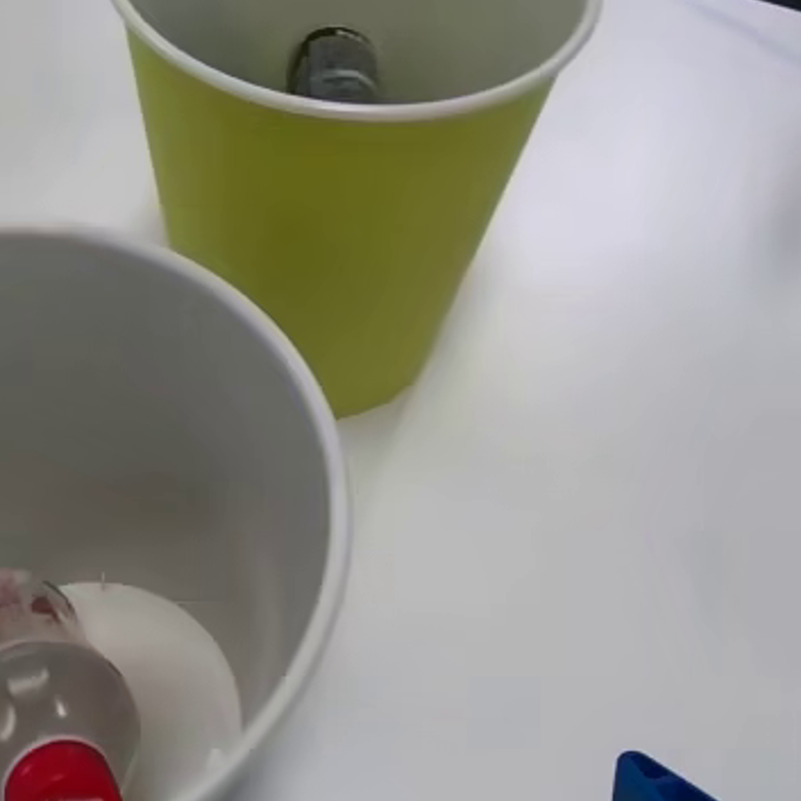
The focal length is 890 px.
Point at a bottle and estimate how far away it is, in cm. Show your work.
Pixel: (330, 64)
Opposite edges: (291, 65), (377, 65)
Apparent size = 377 − 291 = 86 px
Physical size ≈ 4.8 cm
Distance = focal length × physical size ÷ apparent size = 890 × 4.8 ÷ 86 = 49.7 cm
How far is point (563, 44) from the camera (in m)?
0.360
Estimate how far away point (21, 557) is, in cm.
42.5
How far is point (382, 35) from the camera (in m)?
0.481
